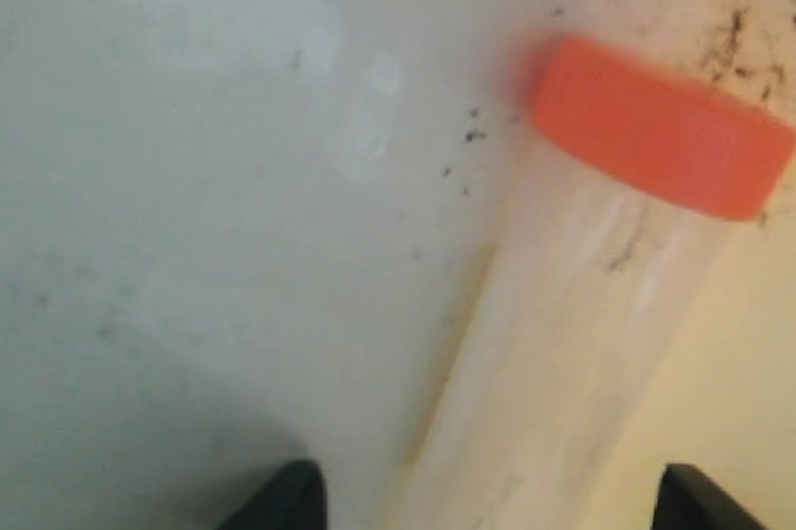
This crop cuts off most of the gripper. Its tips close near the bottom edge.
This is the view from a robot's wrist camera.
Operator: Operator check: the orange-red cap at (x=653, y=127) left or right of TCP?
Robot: right
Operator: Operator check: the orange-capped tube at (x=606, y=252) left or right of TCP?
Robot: right
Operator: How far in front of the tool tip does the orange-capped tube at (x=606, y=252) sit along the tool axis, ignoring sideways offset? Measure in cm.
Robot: 2.1
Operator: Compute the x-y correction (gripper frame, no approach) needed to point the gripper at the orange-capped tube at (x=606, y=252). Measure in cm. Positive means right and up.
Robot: (1.8, 3.6)
